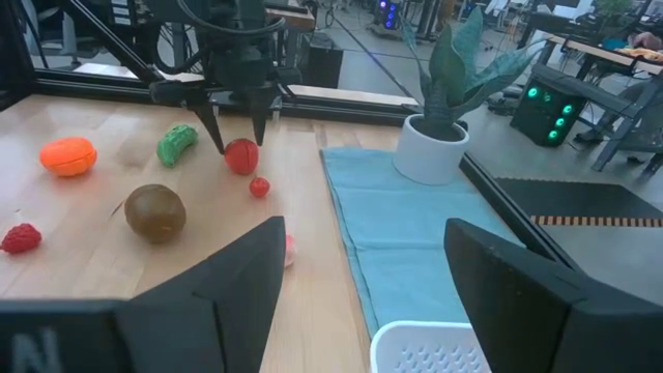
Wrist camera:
<question>Determine whether the orange toy fruit located at column 67, row 155 is positioned to the right of the gripper in the frame. True or false?</question>
<answer>false</answer>
<question>The orange toy fruit located at column 67, row 155: how far in front of the fingers, along the direction the hand points in cm? Leave out the unit.</question>
<answer>26.8</answer>
<question>Forward gap along the approach axis between gripper tips and the red toy strawberry located at column 22, row 239 in cm? Leave out the unit.</question>
<answer>16.1</answer>
<question>Tell me whether the red toy strawberry located at column 22, row 239 sits left of the fingers. True or false?</question>
<answer>true</answer>
